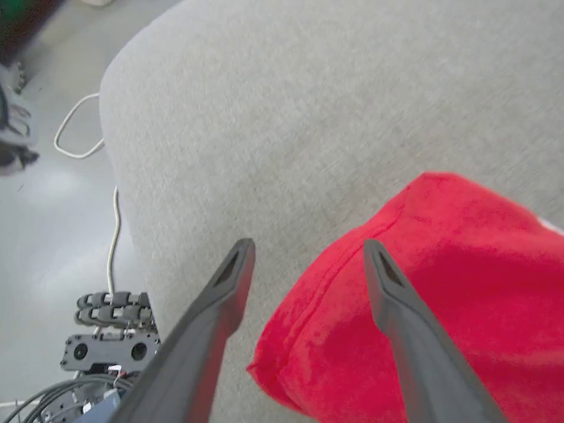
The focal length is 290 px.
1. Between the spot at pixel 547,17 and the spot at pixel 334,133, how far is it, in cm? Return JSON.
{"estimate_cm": 18.7}
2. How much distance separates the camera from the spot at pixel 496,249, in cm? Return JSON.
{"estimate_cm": 12.0}
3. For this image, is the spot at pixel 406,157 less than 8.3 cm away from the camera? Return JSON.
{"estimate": false}
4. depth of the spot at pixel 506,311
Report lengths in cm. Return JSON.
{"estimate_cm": 11.3}
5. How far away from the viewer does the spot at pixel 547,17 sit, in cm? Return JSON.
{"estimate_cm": 20.0}
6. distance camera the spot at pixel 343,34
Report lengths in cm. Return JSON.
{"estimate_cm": 27.1}
